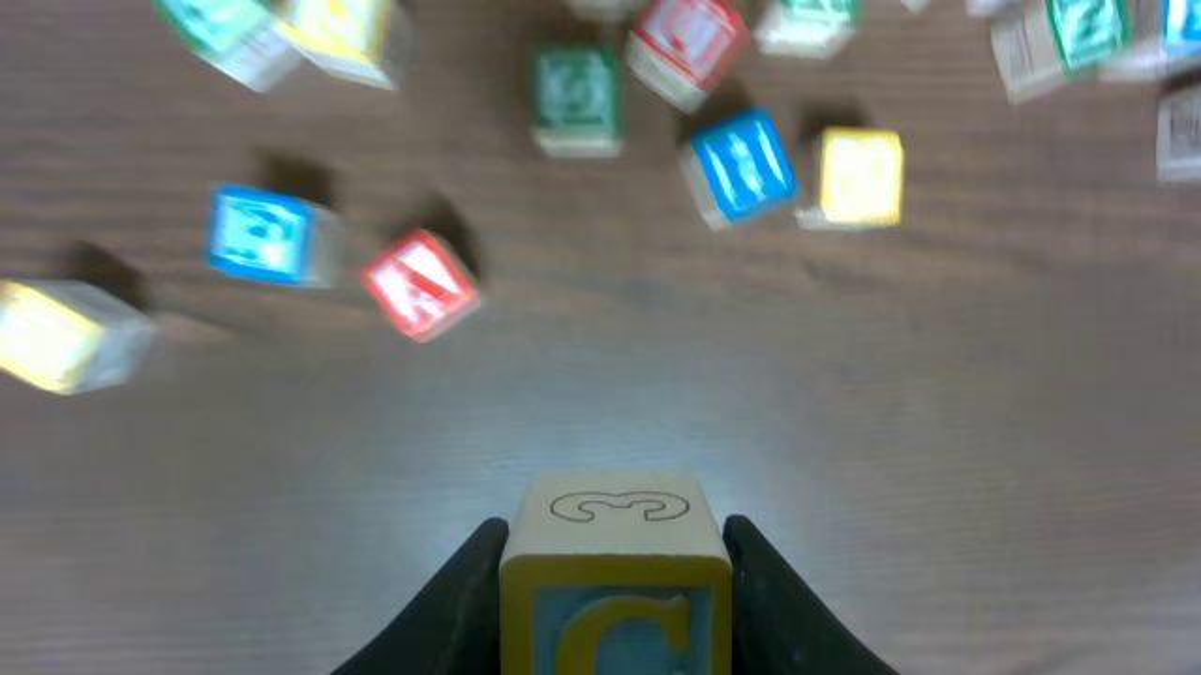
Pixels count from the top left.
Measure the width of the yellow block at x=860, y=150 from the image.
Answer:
0.032 meters
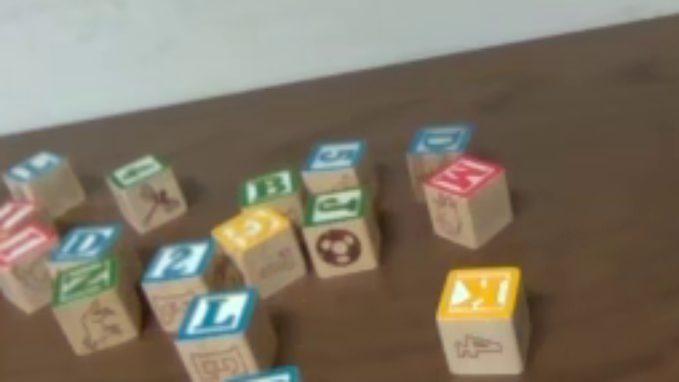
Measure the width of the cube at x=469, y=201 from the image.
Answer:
0.040 meters
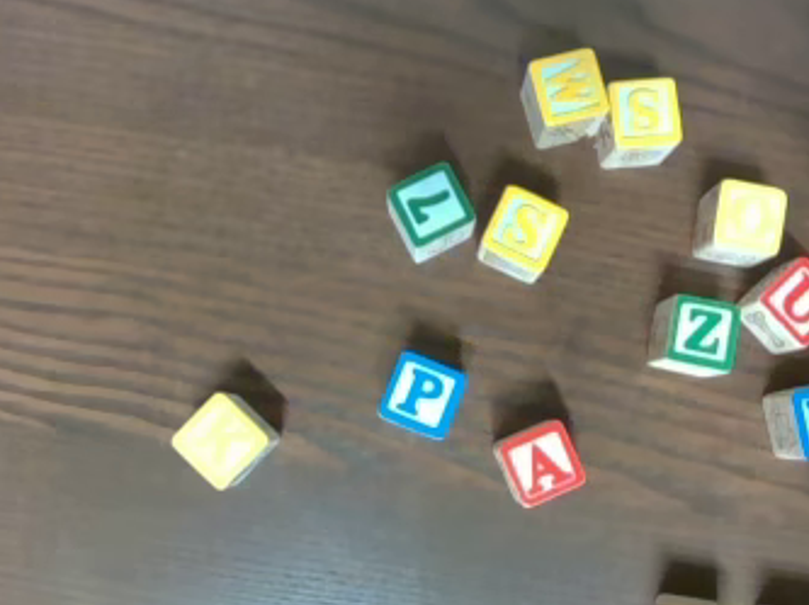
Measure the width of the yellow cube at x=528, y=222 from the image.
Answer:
0.029 meters
